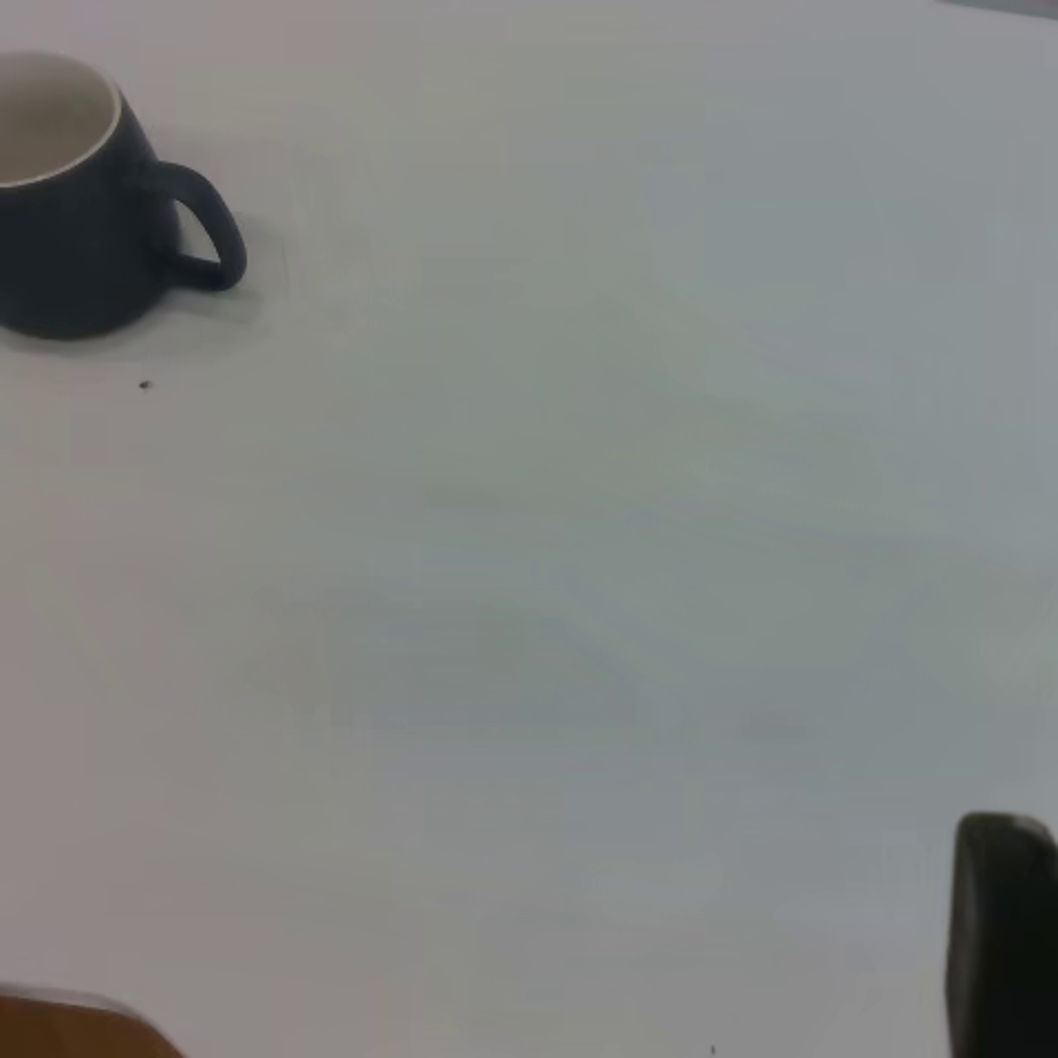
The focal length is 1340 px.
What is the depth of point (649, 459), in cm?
56.4
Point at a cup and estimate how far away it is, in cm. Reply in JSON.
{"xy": [69, 245], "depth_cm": 51.2}
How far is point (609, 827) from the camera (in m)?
0.482
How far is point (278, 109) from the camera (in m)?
0.642
